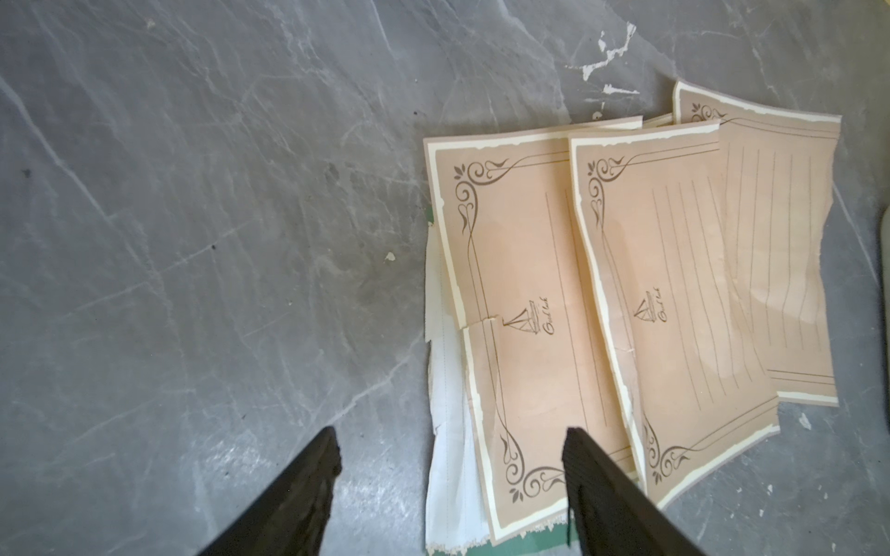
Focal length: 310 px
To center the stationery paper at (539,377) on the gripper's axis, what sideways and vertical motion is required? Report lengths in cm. right: 4.8 cm, down: 3.2 cm
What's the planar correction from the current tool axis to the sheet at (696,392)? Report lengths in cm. right: 14.5 cm, down: 5.4 cm
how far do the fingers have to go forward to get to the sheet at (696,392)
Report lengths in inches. 2.7 in
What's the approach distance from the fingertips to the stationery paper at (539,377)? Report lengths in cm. 5.8 cm
